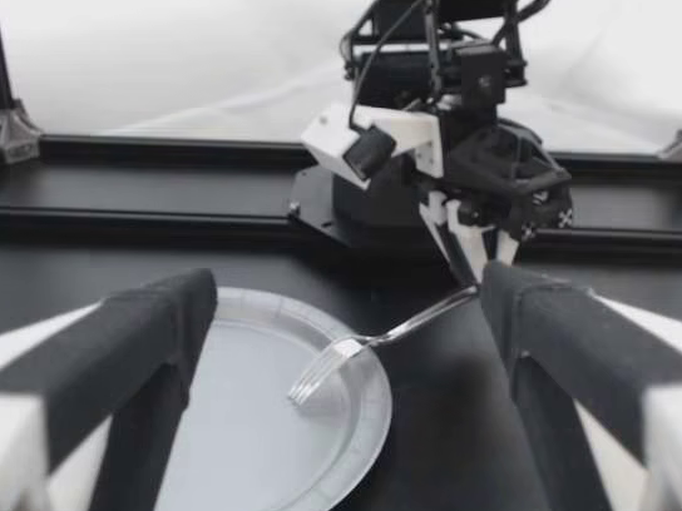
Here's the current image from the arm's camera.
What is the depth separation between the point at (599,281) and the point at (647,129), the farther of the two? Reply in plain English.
The depth gap between the point at (599,281) and the farther point at (647,129) is 23.5 cm.
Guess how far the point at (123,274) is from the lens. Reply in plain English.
The point at (123,274) sits 67.4 cm from the camera.
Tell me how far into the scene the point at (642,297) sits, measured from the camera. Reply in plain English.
The z-distance from the camera to the point at (642,297) is 64.6 cm.
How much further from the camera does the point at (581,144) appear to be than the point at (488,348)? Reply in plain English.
The difference in camera distance, the point at (581,144) minus the point at (488,348), is 33.0 cm.
